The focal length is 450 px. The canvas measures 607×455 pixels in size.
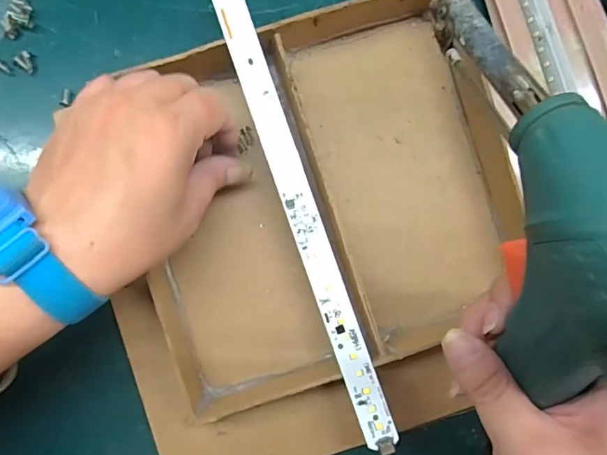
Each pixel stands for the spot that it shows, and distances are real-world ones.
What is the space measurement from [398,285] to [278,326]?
3.16 inches

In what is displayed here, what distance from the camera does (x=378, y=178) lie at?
298 mm

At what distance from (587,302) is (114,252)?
0.173m

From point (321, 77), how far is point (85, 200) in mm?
173

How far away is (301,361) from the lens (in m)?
0.283

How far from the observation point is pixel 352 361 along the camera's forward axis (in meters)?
0.250

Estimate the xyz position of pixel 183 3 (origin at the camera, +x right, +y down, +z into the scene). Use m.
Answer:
(-0.079, -0.148, 0.305)

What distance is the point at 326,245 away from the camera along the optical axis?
0.843 ft

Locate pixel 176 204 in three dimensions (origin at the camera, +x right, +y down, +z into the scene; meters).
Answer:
(-0.060, -0.010, 0.211)

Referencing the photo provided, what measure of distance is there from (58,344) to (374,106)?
25.0 centimetres

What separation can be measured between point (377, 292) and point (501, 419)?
116 mm

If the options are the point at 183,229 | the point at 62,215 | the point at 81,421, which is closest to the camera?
the point at 62,215

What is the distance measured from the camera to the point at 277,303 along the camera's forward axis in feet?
0.935

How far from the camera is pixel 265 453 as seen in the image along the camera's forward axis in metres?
0.279

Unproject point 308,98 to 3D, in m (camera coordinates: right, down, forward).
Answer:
(0.003, -0.083, 0.295)

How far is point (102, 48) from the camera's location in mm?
296

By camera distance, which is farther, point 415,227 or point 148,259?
point 415,227

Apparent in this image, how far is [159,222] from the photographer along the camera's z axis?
8.06 inches

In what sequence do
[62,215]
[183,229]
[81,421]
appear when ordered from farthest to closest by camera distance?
[81,421], [183,229], [62,215]

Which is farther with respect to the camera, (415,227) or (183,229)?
(415,227)

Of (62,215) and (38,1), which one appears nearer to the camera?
(62,215)

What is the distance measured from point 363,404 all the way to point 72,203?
0.179m

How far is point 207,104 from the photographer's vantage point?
0.221 m
